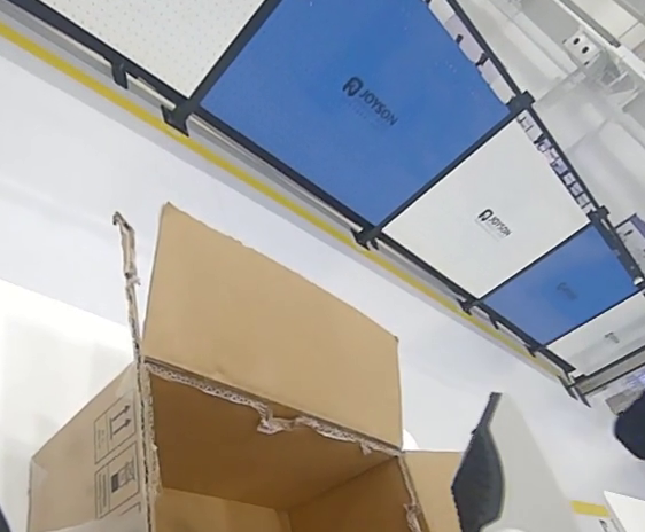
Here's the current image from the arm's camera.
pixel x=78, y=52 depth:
7.5ft.
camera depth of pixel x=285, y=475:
1.6ft.
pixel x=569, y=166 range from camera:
11.5ft.
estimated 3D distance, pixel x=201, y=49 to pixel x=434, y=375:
6.4ft.
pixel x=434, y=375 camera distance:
10.0ft.
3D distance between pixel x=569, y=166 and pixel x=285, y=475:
11.2ft.
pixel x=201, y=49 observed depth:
7.9ft.
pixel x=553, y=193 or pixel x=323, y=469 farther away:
Pixel x=553, y=193.
